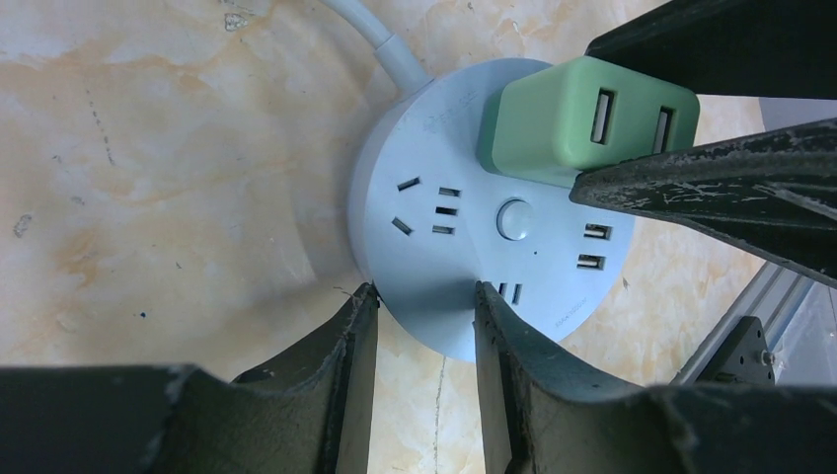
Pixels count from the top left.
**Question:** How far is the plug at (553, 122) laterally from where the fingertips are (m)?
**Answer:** 0.029 m right.

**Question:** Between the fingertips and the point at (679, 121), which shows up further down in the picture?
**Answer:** The fingertips.

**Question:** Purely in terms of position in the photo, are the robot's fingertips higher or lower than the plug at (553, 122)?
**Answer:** Lower.

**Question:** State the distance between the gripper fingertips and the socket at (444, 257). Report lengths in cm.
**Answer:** Approximately 1.6 cm.

